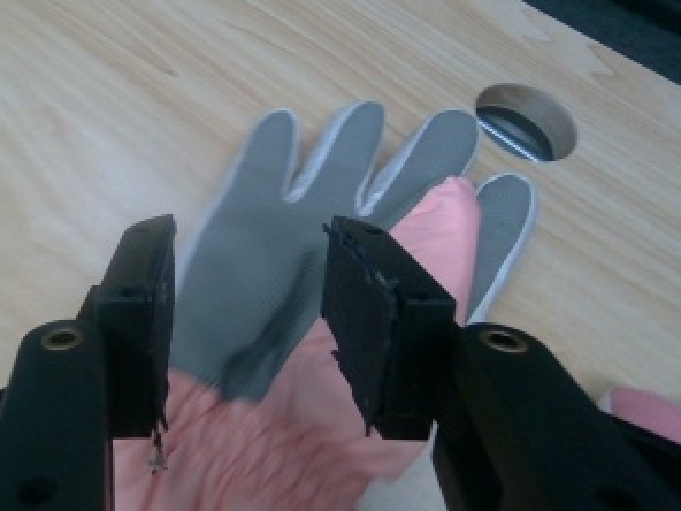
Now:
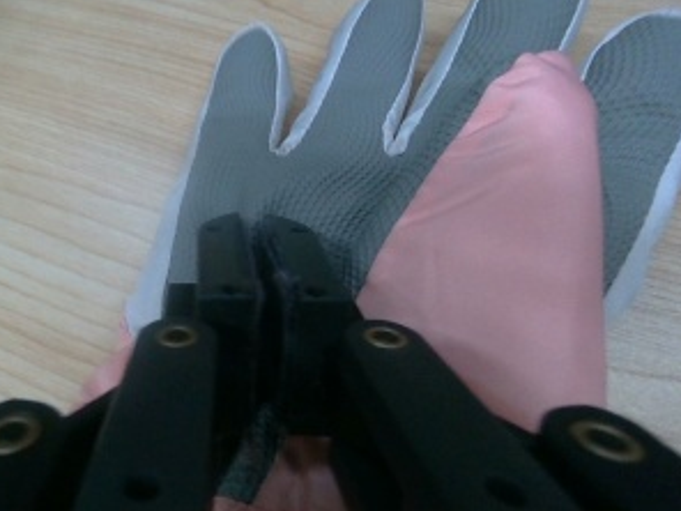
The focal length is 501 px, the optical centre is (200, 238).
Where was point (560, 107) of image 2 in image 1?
moved
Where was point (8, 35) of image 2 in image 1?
out of view
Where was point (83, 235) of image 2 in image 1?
out of view
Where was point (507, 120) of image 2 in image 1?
moved
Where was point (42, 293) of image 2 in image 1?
out of view
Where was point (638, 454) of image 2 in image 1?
on the gripper
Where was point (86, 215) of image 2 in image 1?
out of view
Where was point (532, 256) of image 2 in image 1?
hidden
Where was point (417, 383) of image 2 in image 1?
on the gripper
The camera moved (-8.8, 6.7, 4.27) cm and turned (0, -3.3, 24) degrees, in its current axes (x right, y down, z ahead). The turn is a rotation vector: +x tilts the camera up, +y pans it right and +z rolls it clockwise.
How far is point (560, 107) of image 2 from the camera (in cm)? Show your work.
Match in image 1: it moved, so can't triangulate
Depth by eye ≈ 9.7 cm
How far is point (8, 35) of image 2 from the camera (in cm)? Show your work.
Match in image 1: out of view, so can't triangulate
Depth by eye ≈ 20.3 cm
